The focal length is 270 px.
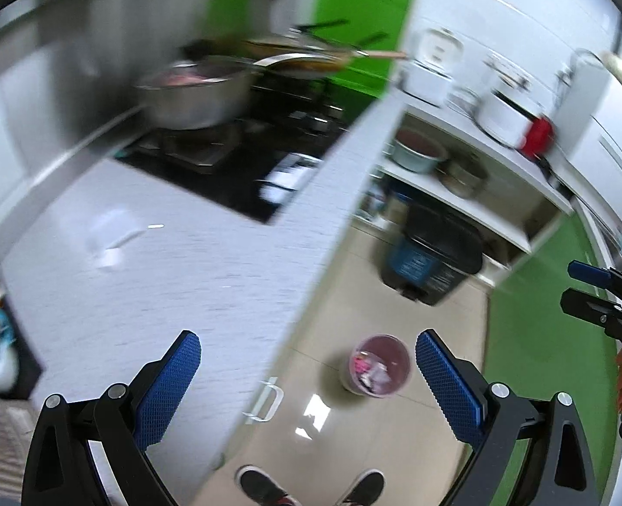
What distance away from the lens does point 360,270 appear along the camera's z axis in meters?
1.336

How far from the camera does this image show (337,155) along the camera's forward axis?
515mm

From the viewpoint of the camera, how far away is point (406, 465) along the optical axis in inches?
30.55

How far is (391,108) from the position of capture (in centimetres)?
77.8

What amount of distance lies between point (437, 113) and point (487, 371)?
1201 millimetres

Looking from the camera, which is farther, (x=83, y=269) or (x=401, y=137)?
(x=401, y=137)

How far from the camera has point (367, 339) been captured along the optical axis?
792 mm

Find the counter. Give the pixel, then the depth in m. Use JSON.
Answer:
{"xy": [185, 271], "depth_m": 0.310}

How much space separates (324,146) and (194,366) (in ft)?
1.655

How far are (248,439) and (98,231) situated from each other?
882mm

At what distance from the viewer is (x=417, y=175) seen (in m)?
1.186

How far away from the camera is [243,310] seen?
0.293 m

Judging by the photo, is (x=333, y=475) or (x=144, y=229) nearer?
(x=144, y=229)

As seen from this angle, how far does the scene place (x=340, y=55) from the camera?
0.575m

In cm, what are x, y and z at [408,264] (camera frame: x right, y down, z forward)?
(43.2, 5.1, 112.8)

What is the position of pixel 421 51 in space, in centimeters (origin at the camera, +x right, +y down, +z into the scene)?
(51.6, -94.6, 90.0)

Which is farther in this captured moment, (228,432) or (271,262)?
(271,262)

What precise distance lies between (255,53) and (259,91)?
0.128 meters
